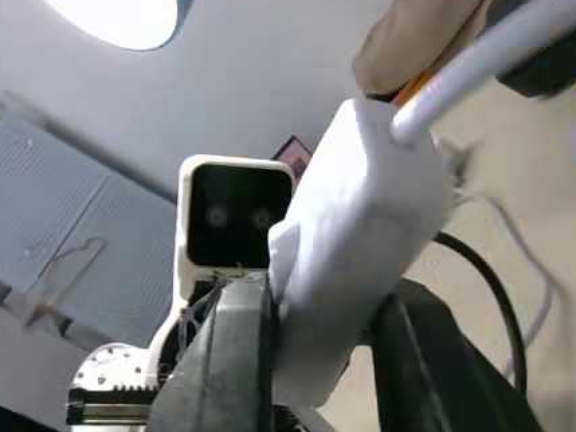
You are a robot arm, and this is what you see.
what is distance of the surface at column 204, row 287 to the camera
Roughly 21.8 centimetres.
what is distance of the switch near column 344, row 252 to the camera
Roughly 7.6 centimetres.
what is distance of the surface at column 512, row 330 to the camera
Roughly 26.5 centimetres.
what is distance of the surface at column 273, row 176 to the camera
Roughly 22.9 centimetres.
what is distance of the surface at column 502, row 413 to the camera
Roughly 6.3 centimetres.
